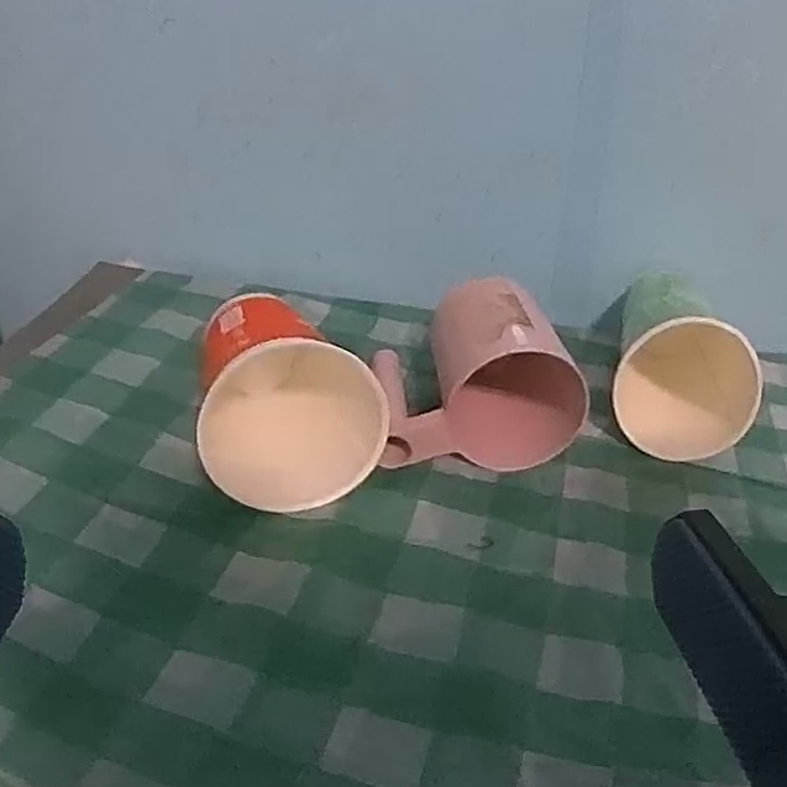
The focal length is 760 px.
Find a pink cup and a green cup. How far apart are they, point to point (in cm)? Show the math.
Pink cup: pixel (504, 386), depth ≈ 42.1 cm
Green cup: pixel (677, 372), depth ≈ 43.7 cm
Difference in the image plane ≈ 11.7 cm
Depth difference = 43.7 - 42.1 = 1.6 cm
Total distance = sqrt(difference in the image plane^2 + depth difference^2) = sqrt(11.7^2 + 1.6^2) = 11.8 cm
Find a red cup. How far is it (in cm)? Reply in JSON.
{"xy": [288, 399], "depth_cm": 38.1}
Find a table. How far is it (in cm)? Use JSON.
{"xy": [339, 694], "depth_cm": 26.3}
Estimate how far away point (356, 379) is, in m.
0.36
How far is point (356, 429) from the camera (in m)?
0.37
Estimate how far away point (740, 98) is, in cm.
44.5
